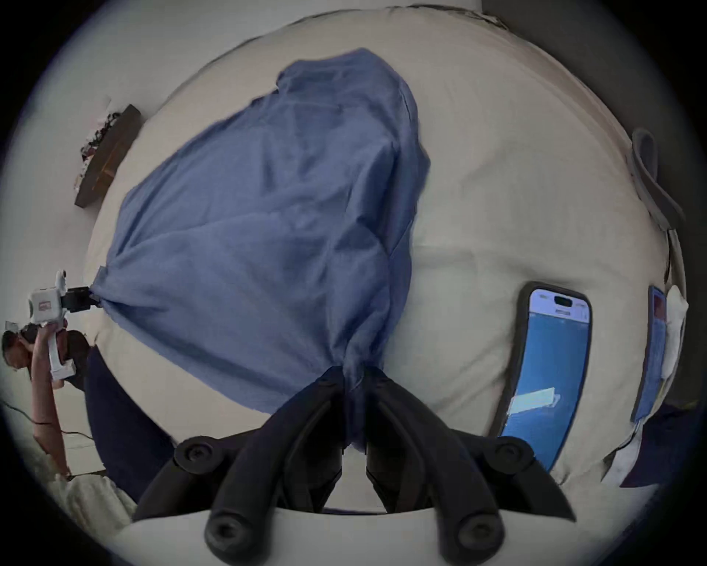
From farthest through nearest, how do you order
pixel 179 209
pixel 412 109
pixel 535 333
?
pixel 179 209, pixel 412 109, pixel 535 333

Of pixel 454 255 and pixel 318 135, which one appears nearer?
pixel 454 255

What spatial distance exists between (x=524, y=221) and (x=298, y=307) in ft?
0.576

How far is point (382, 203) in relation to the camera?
0.432ft

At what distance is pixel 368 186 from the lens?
0.126 meters

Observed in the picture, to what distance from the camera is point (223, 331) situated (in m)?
0.147

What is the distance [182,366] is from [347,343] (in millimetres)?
179

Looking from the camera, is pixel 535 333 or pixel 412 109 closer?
pixel 535 333

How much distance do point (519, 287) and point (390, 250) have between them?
93mm

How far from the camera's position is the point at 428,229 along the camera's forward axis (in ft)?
0.433

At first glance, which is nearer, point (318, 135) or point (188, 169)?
point (318, 135)

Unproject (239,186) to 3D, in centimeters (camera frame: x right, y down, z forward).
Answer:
(-11.0, -9.4, 17.0)

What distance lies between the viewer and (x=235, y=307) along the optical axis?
0.482 feet

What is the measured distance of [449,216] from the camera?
130 mm

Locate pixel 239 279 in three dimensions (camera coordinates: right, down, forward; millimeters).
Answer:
(-89, -3, 148)

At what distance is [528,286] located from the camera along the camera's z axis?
0.364ft

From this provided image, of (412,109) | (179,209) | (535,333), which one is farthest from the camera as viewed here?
(179,209)

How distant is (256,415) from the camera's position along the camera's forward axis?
5.22 inches

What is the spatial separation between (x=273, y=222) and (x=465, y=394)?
18.2cm

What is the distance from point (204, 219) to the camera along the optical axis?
0.567 ft

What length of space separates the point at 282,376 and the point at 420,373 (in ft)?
0.303

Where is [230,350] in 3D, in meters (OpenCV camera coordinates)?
(-0.098, 0.053, 0.143)

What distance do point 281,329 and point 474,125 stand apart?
243mm
